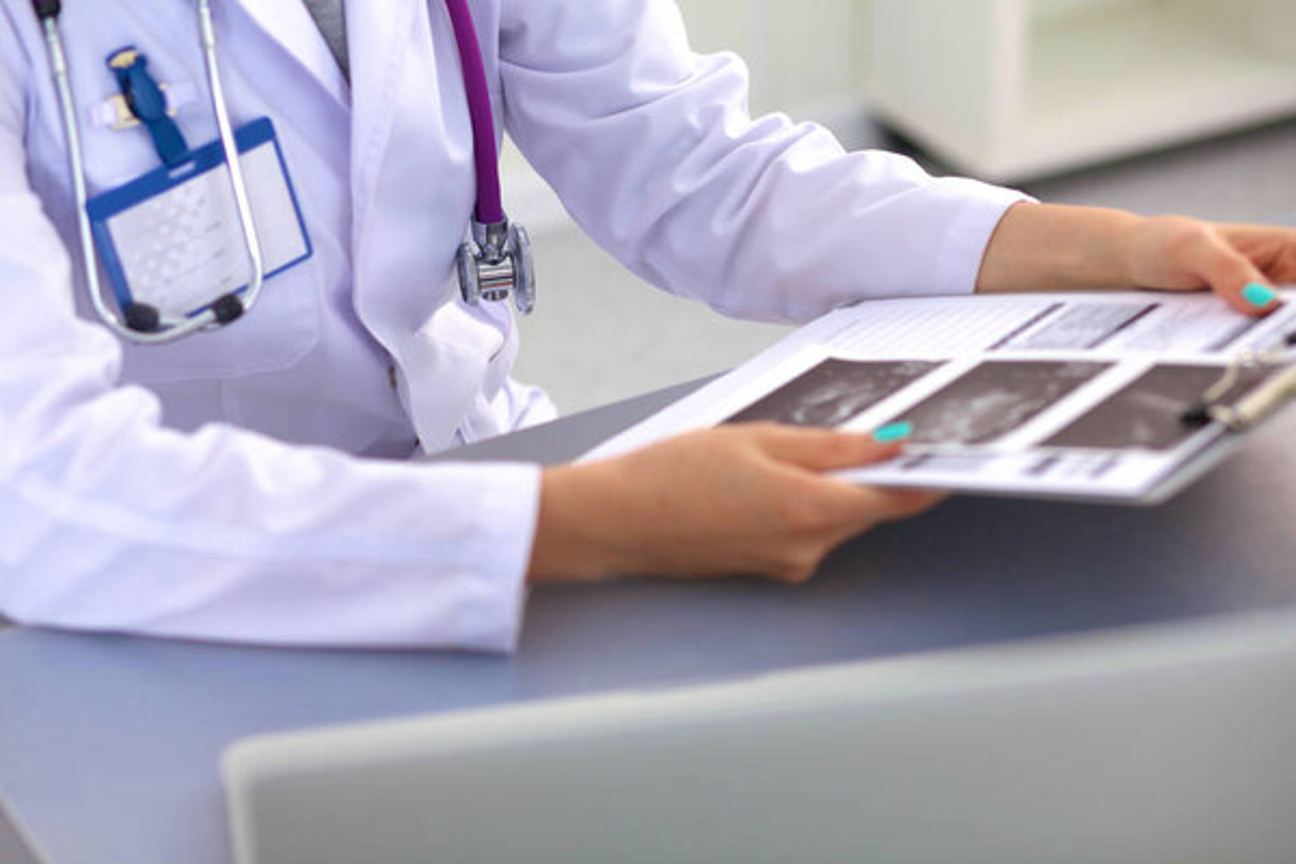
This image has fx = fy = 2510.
Jaw opening for the stethoscope chest piece near (x=497, y=266)?
=> 51 millimeters
Please, the length of the blue badge holder near (x=199, y=225)?
=> 94 millimeters
how far is the stethoscope chest piece near (x=497, y=266) from the blue badge holder near (x=199, y=225) in real life
=> 156 millimeters
